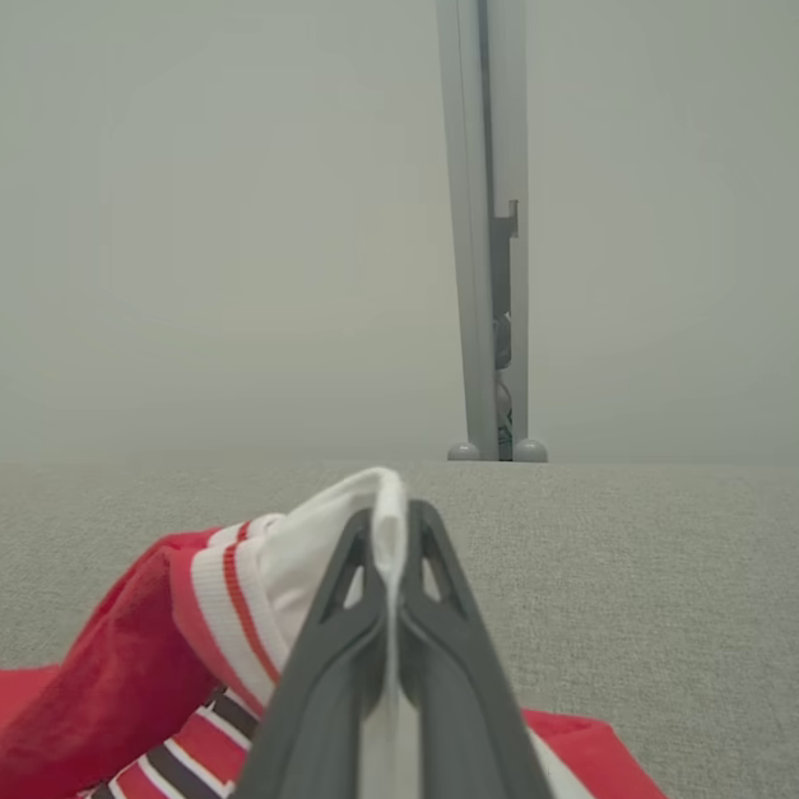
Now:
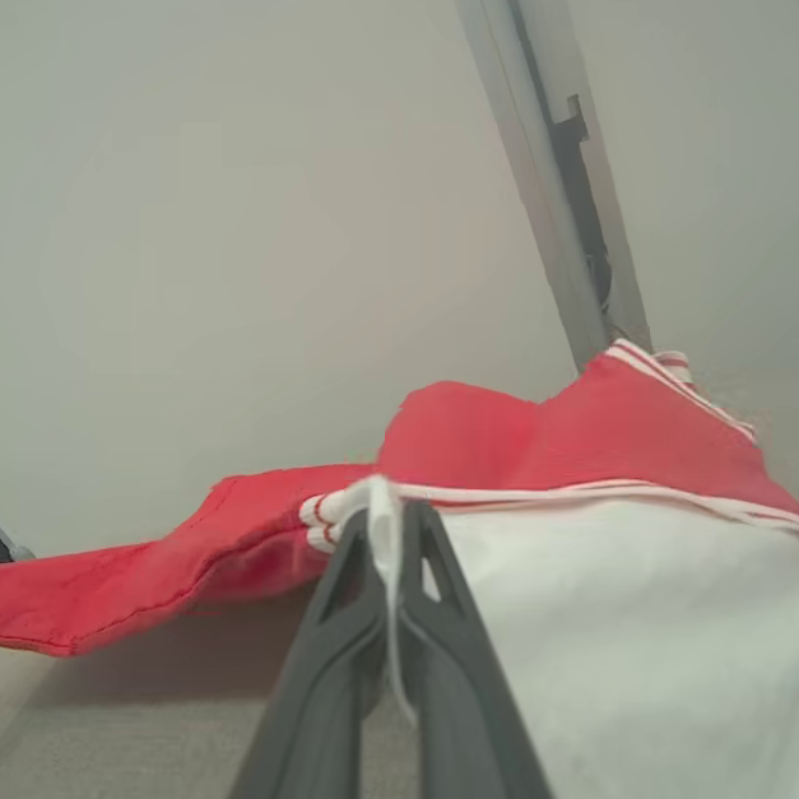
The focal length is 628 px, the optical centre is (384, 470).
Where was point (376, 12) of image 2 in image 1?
[378, 76]
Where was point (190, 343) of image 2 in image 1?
[126, 296]
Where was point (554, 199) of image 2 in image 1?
[481, 273]
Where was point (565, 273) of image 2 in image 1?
[474, 333]
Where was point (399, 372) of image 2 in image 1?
[317, 376]
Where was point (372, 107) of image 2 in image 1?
[354, 151]
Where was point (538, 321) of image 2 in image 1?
[444, 366]
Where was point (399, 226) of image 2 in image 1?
[350, 254]
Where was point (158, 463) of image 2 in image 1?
[58, 399]
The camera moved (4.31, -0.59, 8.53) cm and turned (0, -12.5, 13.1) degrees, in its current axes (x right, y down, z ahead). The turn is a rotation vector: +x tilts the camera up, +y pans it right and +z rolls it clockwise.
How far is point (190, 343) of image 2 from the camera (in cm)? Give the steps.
Same point in image 1: (126, 296)
Lens distortion: small
Without the rotation = (126, 296) rotated by (0, 12.5, -13.1) degrees = (244, 351)
Disparity in x = 244 − 190 = 54 px
Pixels from centre = 244 − 384 = -140 px
Depth = (focal length × move right − pixels from centre × move ahead) / disparity = (628 × 4.31 − (-140) × 8.53) / 54 = (2706.68 − (-1194.2)) / 54 = 3900.88 / 54 = 72.2 cm
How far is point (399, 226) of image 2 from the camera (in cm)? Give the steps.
Same point in image 1: (350, 254)
Lens distortion: small
Without the rotation = (350, 254) rotated by (0, 12.5, -13.1) degrees = (438, 251)
Disparity in x = 438 − 399 = 39 px
Pixels from centre = 438 − 384 = 54 px
Depth = (focal length × move right − pixels from centre × move ahead) / disparity = (628 × 4.31 − 54 × 8.53) / 39 = (2706.68 − 460.62) / 39 = 2246.06 / 39 = 57.6 cm
